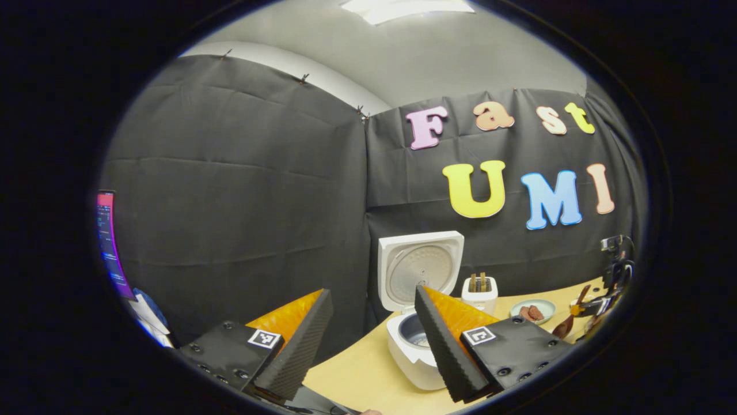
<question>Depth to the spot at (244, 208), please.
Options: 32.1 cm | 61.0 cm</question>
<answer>61.0 cm</answer>
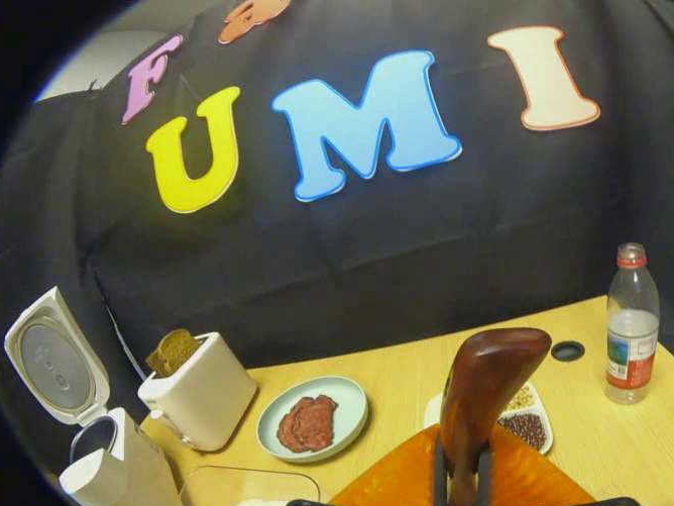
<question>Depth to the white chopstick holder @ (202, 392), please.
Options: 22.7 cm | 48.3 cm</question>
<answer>48.3 cm</answer>
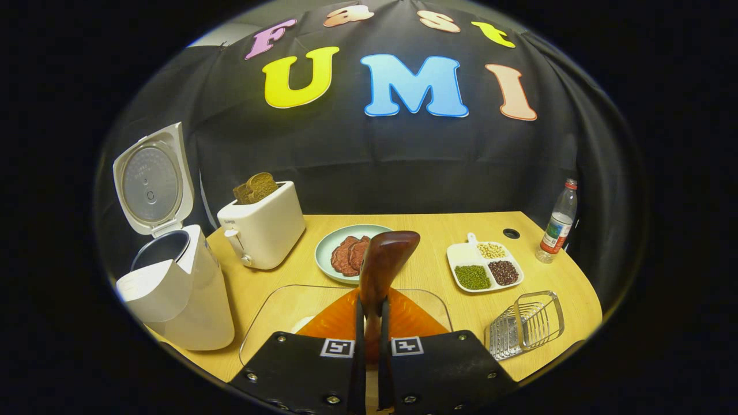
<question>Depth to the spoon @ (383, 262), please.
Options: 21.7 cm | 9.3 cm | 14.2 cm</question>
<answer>9.3 cm</answer>
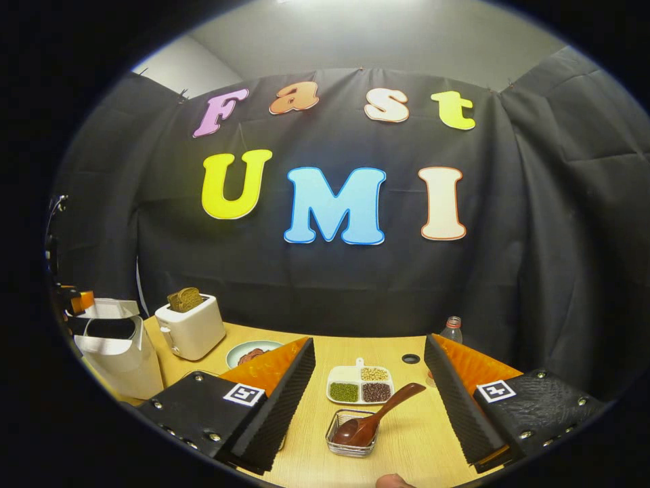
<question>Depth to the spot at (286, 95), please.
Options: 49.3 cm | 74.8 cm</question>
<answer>74.8 cm</answer>
